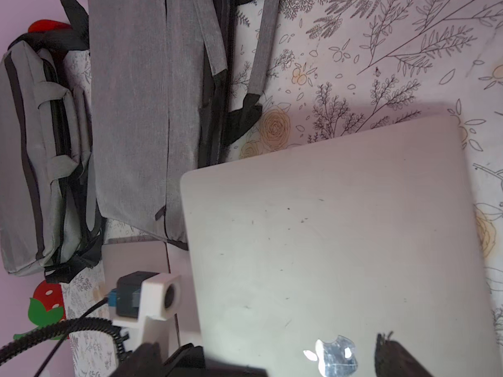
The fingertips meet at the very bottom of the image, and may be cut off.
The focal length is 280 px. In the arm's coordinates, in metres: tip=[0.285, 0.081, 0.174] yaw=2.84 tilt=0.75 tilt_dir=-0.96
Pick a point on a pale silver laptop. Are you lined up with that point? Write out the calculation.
Pale silver laptop: at (333, 238)
Spot straight below the gripper: (371, 277)
Error right in the image: about -0.025 m
Error up in the image: about 0.024 m
Image right, in the arm's axes = (cos(yaw), sin(yaw)) = (cos(2.84), sin(2.84)) = (-0.955, 0.297)
Image up, in the arm's axes = (-sin(yaw), cos(yaw)) = (-0.297, -0.955)
Move = error right * image right + error up * image up = -0.025 * (-0.955, 0.297) + 0.024 * (-0.297, -0.955) = (0.017, -0.030) m
Target = tip + move = (0.285, 0.081) + (0.017, -0.030) = (0.302, 0.051) m
Length of the move = sqrt(0.017^2 + (-0.030)^2) = 0.034 m
Lined up (within 0.02 m)? 0.034 >= 0.02, so no
